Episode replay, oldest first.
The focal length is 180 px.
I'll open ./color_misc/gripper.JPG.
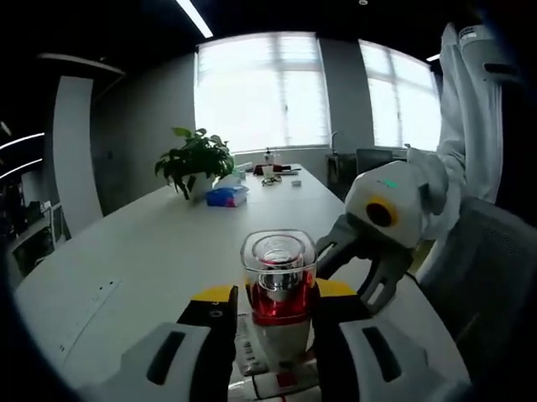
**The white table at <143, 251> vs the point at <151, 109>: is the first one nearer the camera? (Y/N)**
Y

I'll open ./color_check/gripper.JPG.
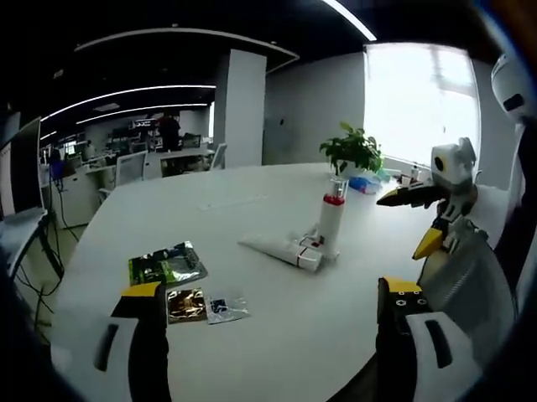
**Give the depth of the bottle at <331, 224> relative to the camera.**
about 13.5 inches

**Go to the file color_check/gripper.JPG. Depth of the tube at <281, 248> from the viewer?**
about 13.7 inches

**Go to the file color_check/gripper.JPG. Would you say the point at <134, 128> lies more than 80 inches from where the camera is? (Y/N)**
Y

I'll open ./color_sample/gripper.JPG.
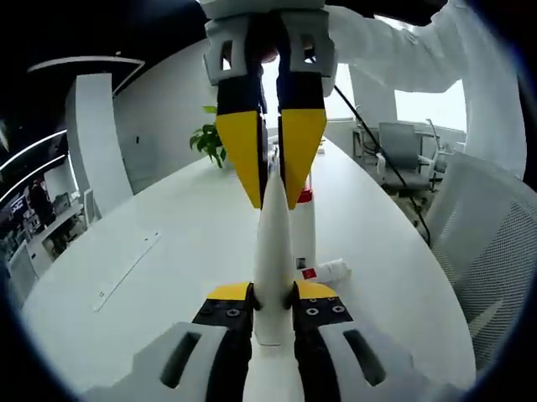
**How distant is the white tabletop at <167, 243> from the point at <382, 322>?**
about 16.8 inches

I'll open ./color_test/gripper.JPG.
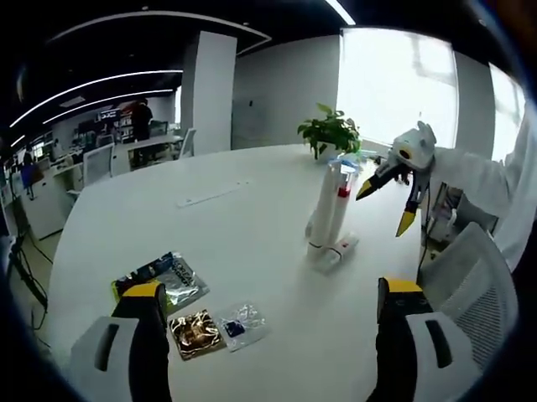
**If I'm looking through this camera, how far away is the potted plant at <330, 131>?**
about 36.7 inches

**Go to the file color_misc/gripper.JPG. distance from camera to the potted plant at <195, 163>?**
about 28.2 inches

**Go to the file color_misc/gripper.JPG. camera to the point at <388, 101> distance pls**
about 77.8 inches

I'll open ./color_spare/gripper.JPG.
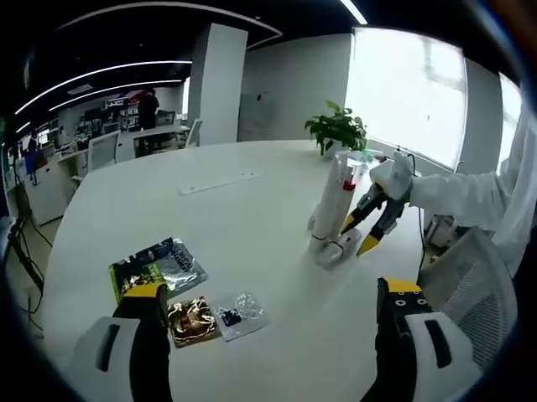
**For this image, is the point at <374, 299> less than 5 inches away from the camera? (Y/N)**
N

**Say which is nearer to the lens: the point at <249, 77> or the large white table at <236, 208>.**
the large white table at <236, 208>

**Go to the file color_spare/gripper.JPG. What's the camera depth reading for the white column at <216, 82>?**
about 93.2 inches

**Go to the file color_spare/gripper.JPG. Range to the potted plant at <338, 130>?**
about 36.0 inches

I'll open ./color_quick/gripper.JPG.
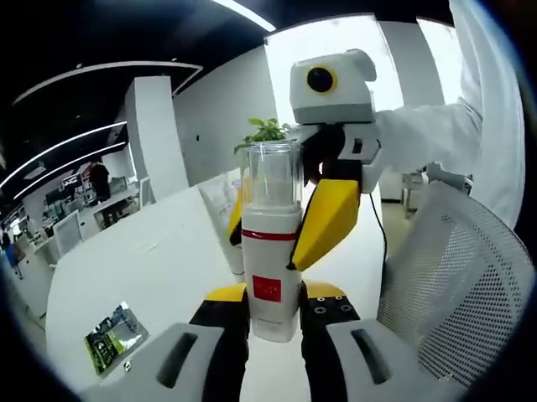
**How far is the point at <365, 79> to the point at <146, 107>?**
about 126.5 inches

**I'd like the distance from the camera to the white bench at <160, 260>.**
about 15.1 inches

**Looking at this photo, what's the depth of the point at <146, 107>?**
about 81.2 inches

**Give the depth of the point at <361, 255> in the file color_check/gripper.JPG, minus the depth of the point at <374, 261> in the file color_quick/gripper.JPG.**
3.3 inches

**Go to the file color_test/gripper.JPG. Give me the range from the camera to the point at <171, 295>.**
about 8.5 inches

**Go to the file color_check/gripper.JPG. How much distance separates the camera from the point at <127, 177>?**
about 51.2 inches

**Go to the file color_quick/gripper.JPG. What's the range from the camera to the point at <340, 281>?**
about 10.2 inches

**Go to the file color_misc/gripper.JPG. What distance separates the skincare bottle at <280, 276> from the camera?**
about 3.0 inches

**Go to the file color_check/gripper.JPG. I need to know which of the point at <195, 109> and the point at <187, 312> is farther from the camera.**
the point at <195, 109>

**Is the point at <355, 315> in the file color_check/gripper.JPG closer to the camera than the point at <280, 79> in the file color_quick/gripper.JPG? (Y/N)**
Y

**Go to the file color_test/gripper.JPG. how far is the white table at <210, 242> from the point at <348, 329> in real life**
about 11.8 inches

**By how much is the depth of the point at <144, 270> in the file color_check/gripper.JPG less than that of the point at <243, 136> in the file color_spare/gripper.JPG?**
142.0 inches

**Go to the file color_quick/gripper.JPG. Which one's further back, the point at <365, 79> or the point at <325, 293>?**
the point at <365, 79>

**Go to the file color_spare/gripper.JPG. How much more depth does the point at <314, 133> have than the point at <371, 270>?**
about 29.1 inches

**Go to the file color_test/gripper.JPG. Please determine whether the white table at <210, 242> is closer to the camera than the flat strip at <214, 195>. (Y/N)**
Y

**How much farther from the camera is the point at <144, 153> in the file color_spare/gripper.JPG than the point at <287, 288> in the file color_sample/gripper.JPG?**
96.4 inches

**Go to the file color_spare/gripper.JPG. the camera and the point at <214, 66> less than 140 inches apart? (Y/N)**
Y

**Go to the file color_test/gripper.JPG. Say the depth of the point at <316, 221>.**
about 11.4 inches

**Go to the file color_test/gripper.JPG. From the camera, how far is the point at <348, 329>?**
about 7.4 inches

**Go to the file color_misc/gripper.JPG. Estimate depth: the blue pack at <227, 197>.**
about 25.7 inches

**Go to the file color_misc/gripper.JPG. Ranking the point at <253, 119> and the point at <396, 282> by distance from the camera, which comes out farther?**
the point at <253, 119>

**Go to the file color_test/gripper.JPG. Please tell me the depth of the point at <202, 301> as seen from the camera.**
about 8.7 inches

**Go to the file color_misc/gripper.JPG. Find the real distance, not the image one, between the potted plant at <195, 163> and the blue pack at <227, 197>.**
about 9.2 inches

